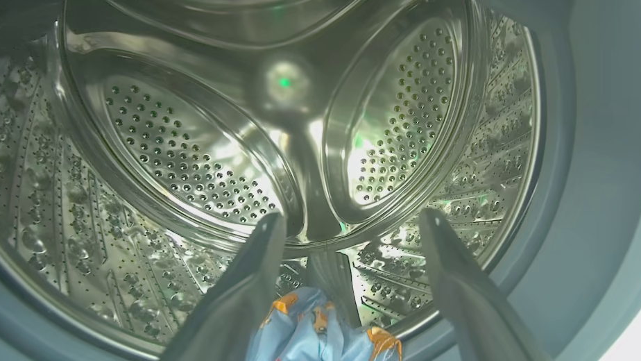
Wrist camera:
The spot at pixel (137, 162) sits 48.7 cm from the camera.
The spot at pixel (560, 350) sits 15.0 cm from the camera.
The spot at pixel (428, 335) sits 23.6 cm from the camera.
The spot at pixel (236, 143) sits 47.1 cm from the camera.
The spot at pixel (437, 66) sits 44.8 cm from the camera.
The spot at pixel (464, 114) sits 46.1 cm from the camera.
